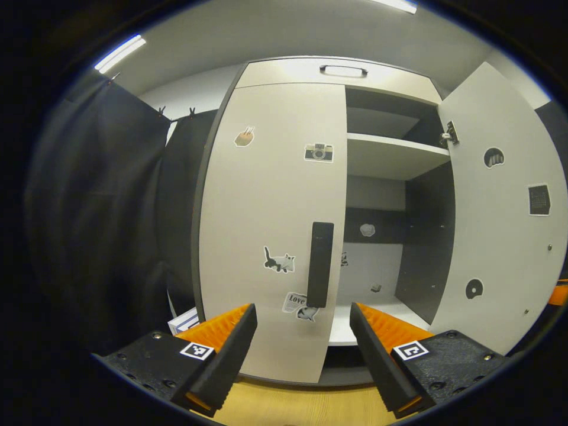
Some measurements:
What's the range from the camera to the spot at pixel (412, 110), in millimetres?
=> 322
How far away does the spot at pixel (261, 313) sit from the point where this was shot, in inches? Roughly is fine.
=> 12
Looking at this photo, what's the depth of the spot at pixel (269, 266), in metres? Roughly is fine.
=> 0.30
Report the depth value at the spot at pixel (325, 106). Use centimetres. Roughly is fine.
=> 31
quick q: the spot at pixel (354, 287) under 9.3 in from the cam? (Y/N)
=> N
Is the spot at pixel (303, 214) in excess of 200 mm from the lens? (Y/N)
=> Y
